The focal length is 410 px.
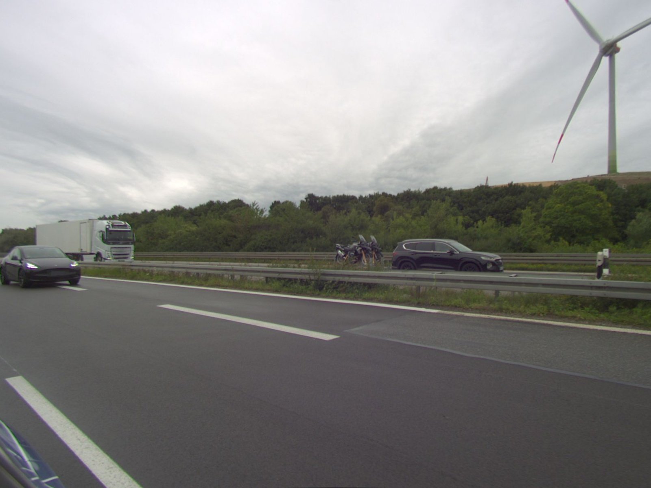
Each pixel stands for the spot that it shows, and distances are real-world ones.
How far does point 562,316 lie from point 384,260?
17.7ft

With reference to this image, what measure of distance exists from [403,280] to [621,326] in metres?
4.63

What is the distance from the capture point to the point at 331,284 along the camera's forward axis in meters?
11.6

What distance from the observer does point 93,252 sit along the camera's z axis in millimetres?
36541

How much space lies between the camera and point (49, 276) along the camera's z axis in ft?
59.6

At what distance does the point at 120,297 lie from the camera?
1253cm

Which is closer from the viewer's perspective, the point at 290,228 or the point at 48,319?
the point at 48,319

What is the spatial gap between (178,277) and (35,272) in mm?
6202

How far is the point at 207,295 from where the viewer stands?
42.3 ft

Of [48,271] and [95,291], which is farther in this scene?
[48,271]

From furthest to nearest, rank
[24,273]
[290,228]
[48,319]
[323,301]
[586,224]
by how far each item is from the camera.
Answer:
[586,224]
[290,228]
[24,273]
[323,301]
[48,319]

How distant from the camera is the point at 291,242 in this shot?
38.0 m

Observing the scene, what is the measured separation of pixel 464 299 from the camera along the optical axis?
936 cm

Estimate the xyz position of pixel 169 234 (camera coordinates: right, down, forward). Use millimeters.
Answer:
(-21304, -1332, 56246)

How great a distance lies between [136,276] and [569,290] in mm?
17721

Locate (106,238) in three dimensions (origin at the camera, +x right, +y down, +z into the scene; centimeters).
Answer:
(-2061, -51, 3891)

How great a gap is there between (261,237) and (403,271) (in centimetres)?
3020

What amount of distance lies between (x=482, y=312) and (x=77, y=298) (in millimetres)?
11618

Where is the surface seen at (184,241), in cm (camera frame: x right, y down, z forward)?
(-1641, -26, 4791)

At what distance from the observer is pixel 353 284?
1135 cm

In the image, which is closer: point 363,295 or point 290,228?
point 363,295

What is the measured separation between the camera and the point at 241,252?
4176 cm

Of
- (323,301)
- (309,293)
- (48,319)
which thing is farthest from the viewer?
(309,293)
